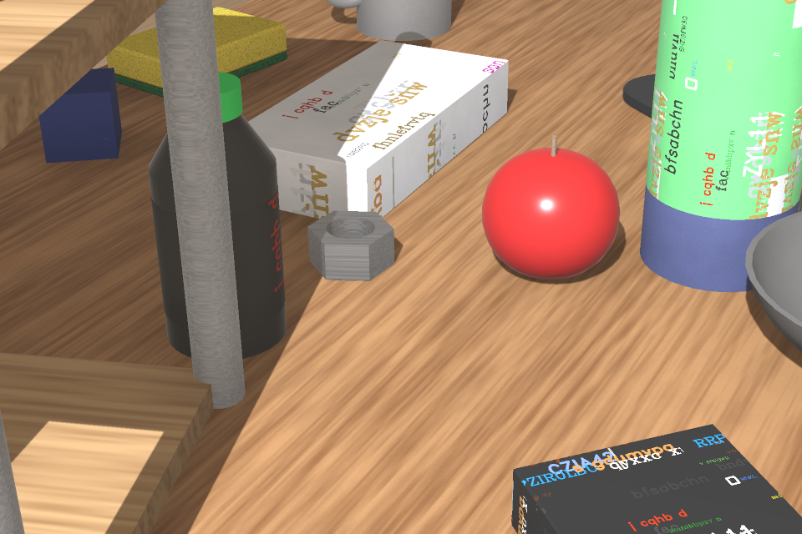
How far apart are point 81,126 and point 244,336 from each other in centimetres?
25.8

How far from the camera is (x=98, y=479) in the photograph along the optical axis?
1.572 ft

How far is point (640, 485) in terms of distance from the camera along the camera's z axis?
44.9cm

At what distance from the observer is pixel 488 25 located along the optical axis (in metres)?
1.00

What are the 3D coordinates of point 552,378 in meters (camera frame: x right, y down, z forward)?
(0.067, 0.049, 0.559)

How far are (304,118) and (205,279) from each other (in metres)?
0.24

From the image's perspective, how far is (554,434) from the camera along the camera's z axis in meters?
0.52

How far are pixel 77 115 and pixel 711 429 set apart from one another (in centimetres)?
44.9

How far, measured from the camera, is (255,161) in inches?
21.40

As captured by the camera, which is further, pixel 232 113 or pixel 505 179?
pixel 505 179

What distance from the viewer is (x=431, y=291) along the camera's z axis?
2.061 feet

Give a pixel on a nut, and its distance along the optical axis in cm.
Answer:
(351, 245), 62.9 cm

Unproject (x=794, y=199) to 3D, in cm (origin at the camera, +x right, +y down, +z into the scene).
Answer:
(19.2, -3.3, 61.6)

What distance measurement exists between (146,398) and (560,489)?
0.18m

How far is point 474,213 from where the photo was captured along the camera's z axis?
705 mm

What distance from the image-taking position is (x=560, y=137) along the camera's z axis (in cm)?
80.0

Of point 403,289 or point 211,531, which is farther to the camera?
point 403,289

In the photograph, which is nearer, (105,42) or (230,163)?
(105,42)

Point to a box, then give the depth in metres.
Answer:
(379, 126), 0.720 metres
